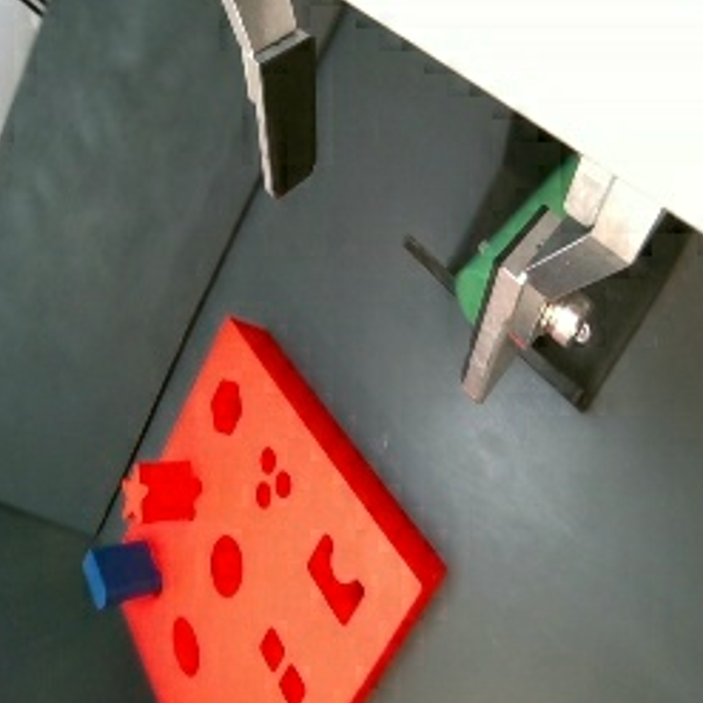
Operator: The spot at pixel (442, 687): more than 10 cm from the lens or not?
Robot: yes
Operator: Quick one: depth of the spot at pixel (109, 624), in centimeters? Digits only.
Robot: 46.4
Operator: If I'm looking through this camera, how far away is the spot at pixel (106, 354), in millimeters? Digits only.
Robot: 465
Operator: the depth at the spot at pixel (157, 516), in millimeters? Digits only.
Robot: 350
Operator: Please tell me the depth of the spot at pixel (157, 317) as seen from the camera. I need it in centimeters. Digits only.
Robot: 46.4
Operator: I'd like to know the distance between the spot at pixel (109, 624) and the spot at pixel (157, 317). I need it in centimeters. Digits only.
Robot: 24.9
